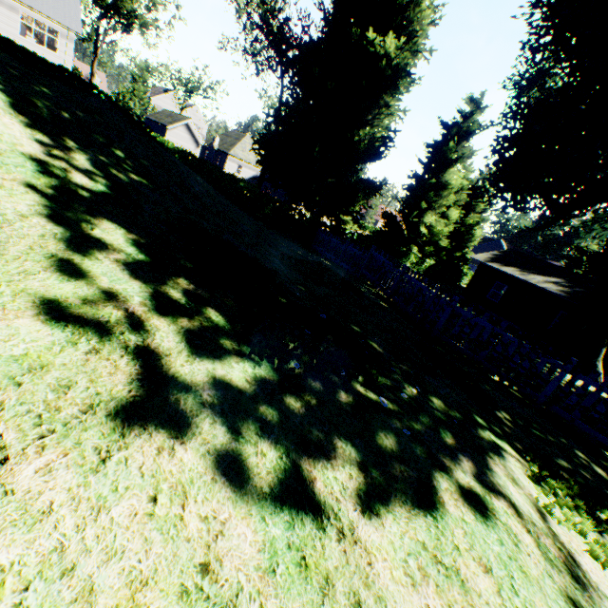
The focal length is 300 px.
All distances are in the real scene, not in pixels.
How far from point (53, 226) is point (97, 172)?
1.82m

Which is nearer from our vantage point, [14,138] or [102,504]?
[102,504]

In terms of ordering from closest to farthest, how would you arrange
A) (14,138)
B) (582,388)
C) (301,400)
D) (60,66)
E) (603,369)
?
(301,400), (14,138), (60,66), (582,388), (603,369)

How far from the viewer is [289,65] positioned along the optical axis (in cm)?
2688

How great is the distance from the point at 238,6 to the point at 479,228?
3603 centimetres

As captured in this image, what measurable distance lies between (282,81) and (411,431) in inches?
1301

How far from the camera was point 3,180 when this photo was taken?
259 cm

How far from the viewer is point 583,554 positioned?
2.44 meters

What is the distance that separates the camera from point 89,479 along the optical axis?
1126 millimetres

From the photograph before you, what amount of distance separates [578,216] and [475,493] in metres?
25.3

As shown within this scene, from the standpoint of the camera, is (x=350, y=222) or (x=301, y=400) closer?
(x=301, y=400)

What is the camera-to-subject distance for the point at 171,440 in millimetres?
1431

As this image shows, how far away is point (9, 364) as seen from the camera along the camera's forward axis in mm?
1333

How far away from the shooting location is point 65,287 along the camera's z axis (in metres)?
1.92

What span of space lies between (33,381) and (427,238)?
33317 mm

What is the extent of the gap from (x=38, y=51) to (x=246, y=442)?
4503 cm

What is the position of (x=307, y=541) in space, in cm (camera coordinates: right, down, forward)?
(2, 110, 141)

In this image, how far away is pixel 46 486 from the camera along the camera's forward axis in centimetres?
104

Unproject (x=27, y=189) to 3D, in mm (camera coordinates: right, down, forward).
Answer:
(-2455, -1015, 2695)

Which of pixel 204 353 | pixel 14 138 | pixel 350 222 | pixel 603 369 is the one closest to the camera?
pixel 204 353

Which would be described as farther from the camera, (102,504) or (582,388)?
(582,388)

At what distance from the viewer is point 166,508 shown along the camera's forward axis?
3.90 ft

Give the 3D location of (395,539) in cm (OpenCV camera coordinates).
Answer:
(50, 127, 165)
